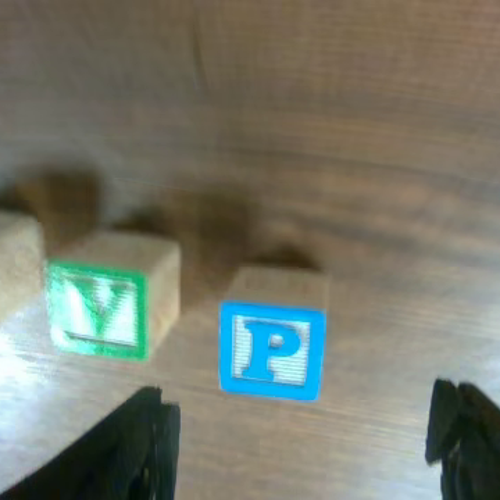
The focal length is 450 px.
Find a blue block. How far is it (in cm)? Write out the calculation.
Pixel: (271, 334)
Edges: (220, 345), (322, 356)
Size in pixels = sqrt((322 - 220)^2 + (356 - 345)^2) = 103 px
True size ≈ 2.8 cm
Depth = focal length * true size / size in pixels = 450 * 2.8 / 103 = 12.2 cm
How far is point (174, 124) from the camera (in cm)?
13.9
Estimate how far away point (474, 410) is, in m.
0.077
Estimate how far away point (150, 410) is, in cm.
8.0
